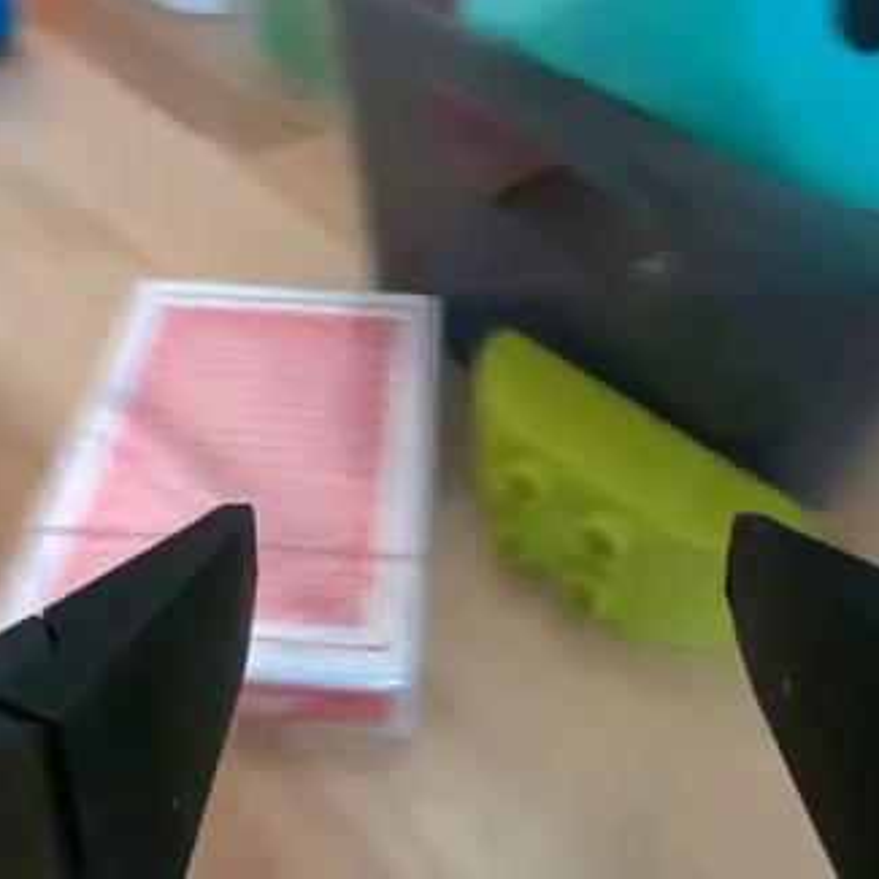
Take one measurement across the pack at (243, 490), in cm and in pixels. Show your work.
True size ~ 6.8 cm
Edge pixels: (61, 460), (429, 521)
Apparent size = sqrt((429 - 61)**2 + (521 - 460)**2) = 373 px
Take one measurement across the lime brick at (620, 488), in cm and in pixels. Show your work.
True size ~ 3.8 cm
Edge pixels: (556, 594), (662, 421)
Apparent size = sqrt((662 - 556)**2 + (594 - 421)**2) = 203 px
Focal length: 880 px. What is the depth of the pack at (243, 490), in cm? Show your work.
Depth = focal length * true size / apparent size = 880 * 6.8 / 373 = 16.0 cm
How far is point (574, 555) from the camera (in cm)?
15.4
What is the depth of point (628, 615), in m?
0.153
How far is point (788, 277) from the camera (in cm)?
12.6
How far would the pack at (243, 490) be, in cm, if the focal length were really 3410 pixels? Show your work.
Depth = focal length * true size / apparent size = 3410 * 6.8 / 373 = 62.2 cm
